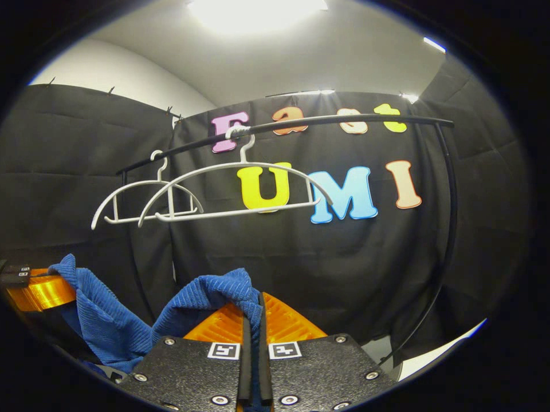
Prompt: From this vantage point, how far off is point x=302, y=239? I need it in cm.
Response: It's 89.2 centimetres away.

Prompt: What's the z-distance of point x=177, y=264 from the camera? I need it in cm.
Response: I'd estimate 102.1 centimetres.

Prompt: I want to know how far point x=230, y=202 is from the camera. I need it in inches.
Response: It's about 42.2 inches away.

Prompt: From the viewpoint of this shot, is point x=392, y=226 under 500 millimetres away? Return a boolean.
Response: false

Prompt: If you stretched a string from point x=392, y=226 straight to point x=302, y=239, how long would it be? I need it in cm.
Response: That's roughly 50.3 centimetres.

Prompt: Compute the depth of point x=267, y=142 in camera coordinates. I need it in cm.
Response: Estimated at 108.8 centimetres.

